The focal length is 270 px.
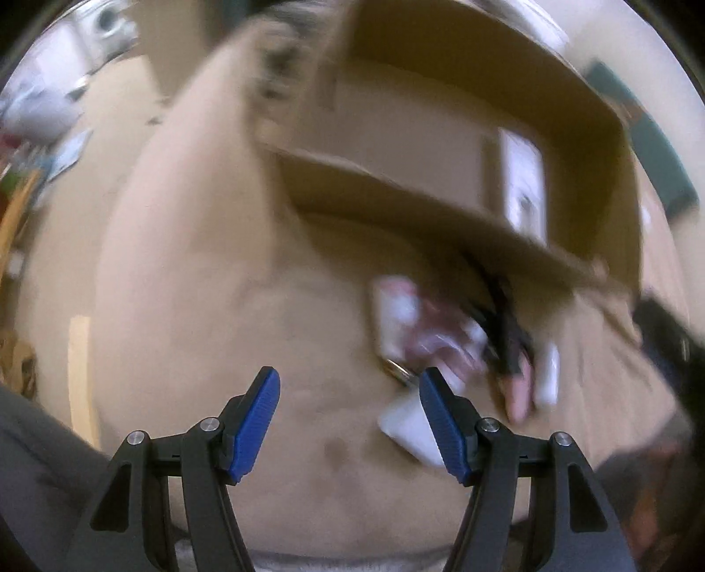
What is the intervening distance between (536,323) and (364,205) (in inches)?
7.14

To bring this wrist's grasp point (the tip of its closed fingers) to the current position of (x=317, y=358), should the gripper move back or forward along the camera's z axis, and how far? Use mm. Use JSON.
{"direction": "forward", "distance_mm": 32}

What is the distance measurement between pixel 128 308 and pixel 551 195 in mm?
395

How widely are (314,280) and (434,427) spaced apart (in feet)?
0.382

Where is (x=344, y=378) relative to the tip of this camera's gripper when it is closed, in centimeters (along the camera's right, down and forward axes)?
(-0.3, 1.4, 3.2)

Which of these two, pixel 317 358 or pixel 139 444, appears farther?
pixel 317 358

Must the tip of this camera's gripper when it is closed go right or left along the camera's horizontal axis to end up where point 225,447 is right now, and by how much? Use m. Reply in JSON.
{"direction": "left", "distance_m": 0.039}

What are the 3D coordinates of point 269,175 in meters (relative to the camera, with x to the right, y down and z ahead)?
(-0.061, -0.095, 0.186)

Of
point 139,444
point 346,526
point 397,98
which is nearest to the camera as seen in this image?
point 139,444

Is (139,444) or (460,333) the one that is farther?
(460,333)

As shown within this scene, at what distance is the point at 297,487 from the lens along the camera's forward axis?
14.0cm

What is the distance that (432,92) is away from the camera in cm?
19.7

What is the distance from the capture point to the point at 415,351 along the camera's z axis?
0.495 feet

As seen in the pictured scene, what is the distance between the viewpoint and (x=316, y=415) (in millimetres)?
154

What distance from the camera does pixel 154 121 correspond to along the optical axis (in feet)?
0.627

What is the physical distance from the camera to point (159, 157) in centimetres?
18.2

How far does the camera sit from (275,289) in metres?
0.168

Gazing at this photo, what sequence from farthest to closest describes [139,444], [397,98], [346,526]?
[397,98]
[346,526]
[139,444]

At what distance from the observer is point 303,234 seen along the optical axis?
0.588 feet

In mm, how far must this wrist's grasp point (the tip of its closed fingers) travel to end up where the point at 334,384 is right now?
36

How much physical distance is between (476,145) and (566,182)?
0.131m

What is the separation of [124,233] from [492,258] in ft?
0.943

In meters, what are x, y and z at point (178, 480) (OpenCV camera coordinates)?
(-0.117, 0.124, 0.127)

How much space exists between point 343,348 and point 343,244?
70mm

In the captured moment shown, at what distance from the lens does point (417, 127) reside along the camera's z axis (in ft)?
0.649

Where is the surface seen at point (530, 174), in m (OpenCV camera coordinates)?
(0.166, -0.114, 0.189)
